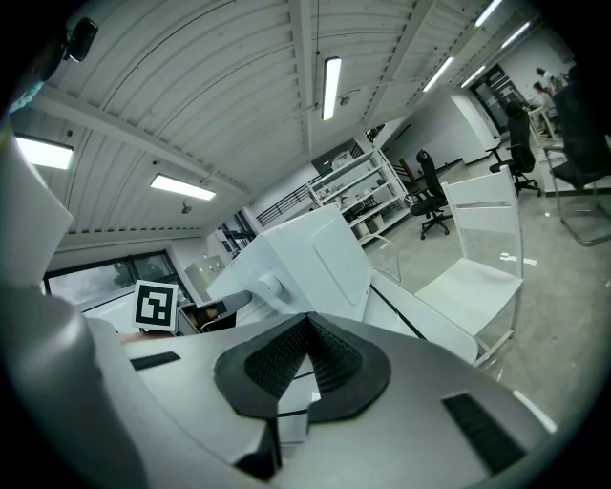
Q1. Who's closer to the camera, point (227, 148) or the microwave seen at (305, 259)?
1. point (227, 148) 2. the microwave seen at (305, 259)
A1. 2. the microwave seen at (305, 259)

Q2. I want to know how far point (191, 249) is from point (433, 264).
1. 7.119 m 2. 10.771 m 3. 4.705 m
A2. 3. 4.705 m

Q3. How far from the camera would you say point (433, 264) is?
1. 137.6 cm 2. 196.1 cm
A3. 1. 137.6 cm

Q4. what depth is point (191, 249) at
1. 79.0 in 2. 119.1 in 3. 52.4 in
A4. 2. 119.1 in

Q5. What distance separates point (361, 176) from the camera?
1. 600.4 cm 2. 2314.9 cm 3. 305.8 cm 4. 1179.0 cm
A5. 3. 305.8 cm

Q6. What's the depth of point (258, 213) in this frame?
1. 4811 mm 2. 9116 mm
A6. 1. 4811 mm

